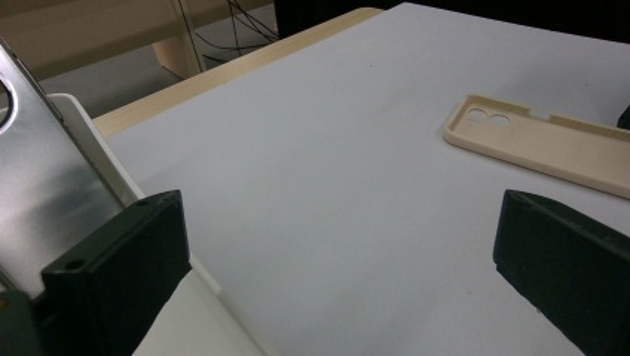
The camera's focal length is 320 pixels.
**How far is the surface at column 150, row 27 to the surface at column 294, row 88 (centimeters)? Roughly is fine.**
About 141cm

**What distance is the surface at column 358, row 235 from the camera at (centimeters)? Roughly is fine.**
About 23cm

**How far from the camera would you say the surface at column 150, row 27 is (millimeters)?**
About 1463mm

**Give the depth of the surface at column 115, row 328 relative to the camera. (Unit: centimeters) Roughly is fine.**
About 6cm

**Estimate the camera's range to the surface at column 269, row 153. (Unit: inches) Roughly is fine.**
About 12in

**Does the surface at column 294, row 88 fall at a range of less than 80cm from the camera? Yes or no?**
Yes

